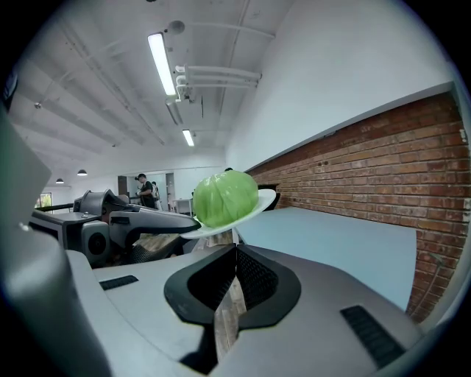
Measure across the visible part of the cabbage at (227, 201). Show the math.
Physical size ~ 5.9 cm
Opposite edges: (216, 174), (235, 220)
Apparent size = sqrt((235 - 216)**2 + (220 - 174)**2) = 50 px
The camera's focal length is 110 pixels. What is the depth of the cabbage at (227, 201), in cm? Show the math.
Depth = focal length * physical size / apparent size = 110 * 5.9 / 50 = 13.0 cm
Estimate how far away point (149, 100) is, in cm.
176.7
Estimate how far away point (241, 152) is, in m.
2.602
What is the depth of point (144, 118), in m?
2.339
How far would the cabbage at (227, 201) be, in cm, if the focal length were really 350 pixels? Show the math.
Depth = focal length * physical size / apparent size = 350 * 5.9 / 50 = 41.3 cm
